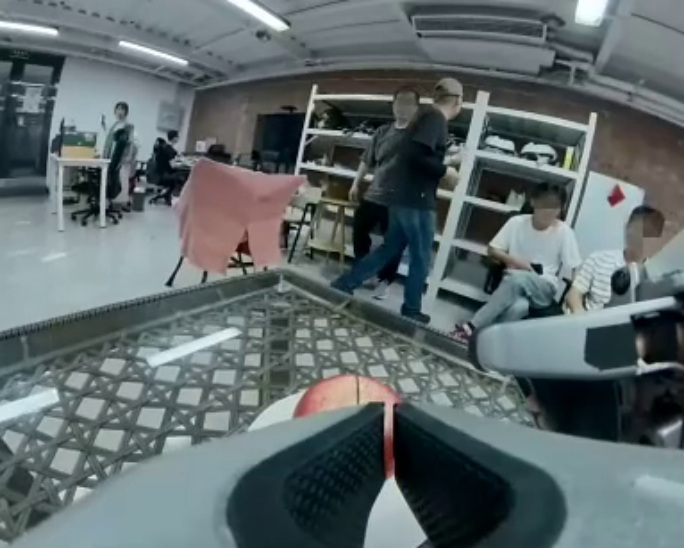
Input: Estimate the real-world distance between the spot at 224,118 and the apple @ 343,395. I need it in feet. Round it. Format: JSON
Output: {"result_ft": 20}
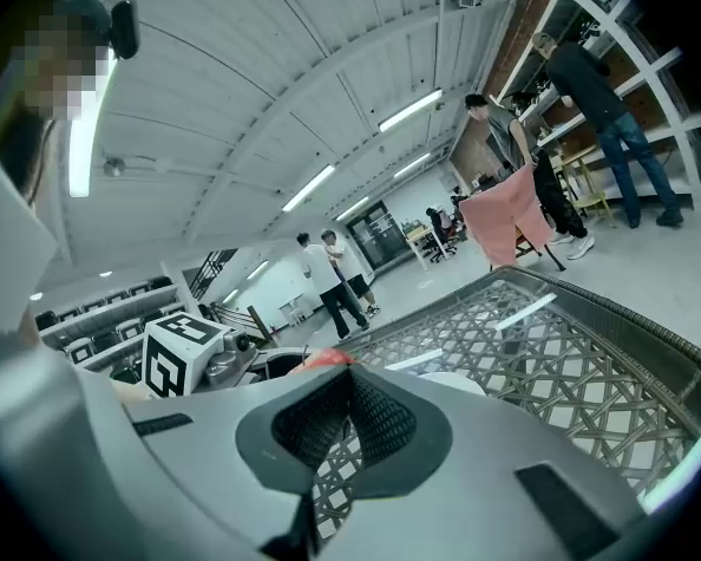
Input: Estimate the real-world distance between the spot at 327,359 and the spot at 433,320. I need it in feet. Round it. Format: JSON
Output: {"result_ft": 1}
